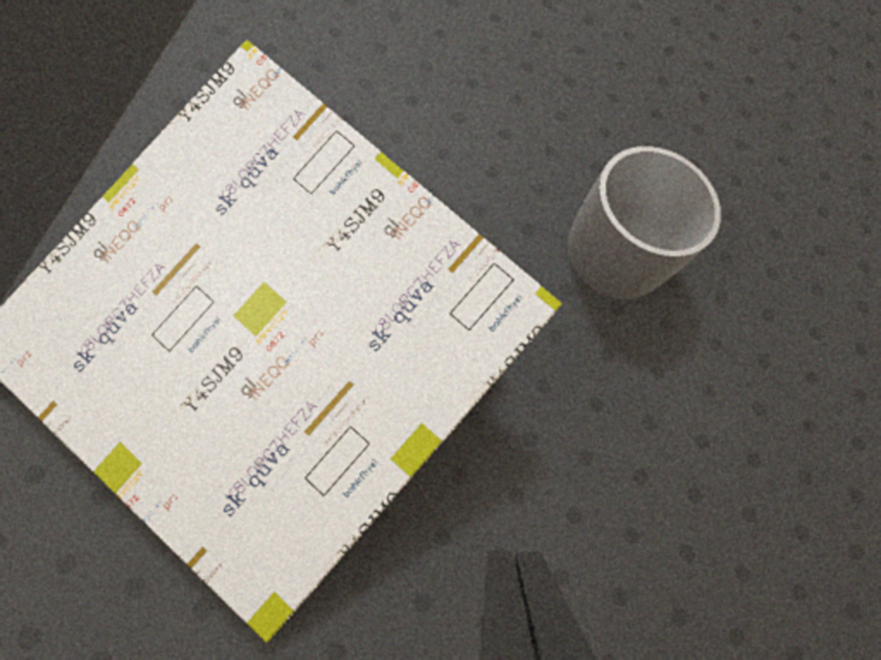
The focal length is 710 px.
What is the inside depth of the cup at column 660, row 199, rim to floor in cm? 4.1 cm
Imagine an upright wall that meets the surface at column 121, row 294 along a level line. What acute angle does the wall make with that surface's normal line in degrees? 22°
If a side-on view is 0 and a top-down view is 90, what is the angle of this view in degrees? 65°
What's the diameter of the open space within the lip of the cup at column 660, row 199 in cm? 4.8 cm
